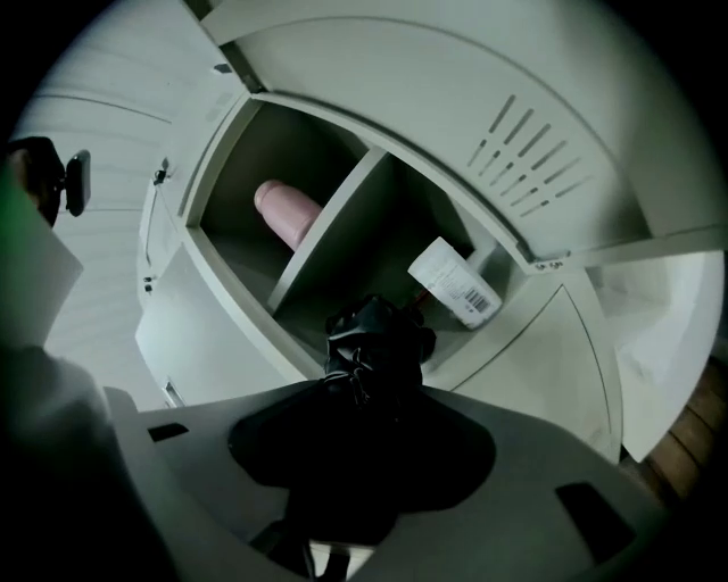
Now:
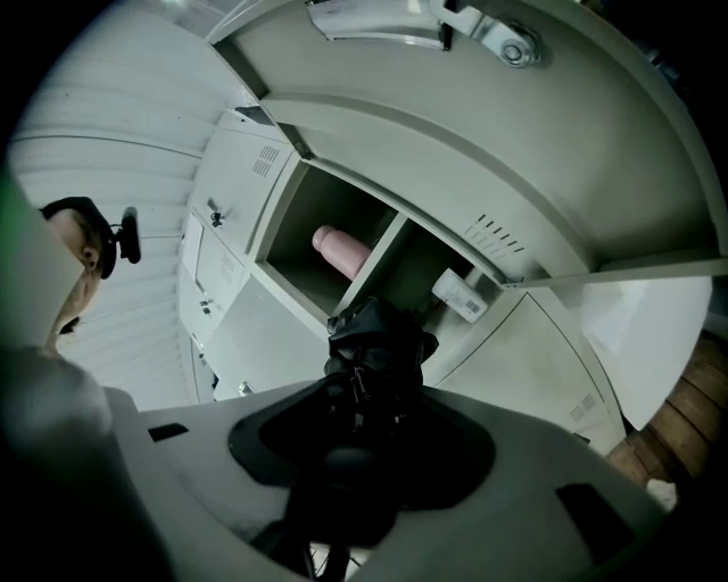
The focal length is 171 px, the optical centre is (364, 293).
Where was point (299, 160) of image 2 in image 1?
[249, 98]
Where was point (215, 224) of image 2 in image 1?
[157, 183]
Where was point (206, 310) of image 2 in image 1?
[148, 288]
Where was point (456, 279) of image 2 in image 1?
[451, 252]
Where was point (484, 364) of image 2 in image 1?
[482, 396]
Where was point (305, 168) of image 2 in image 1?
[255, 108]
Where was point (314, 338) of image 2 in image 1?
[237, 330]
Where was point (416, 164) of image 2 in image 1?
[370, 23]
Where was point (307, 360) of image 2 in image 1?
[228, 361]
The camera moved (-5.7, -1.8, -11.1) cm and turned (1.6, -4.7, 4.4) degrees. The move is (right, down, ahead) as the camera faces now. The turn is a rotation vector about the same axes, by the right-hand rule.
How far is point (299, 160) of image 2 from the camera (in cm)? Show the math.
In image 1: (249, 98)
Lens distortion: too large to triangulate
Depth ≈ 27.3 cm
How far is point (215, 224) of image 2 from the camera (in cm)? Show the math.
In image 1: (157, 183)
Lens distortion: too large to triangulate
Depth ≈ 32.1 cm
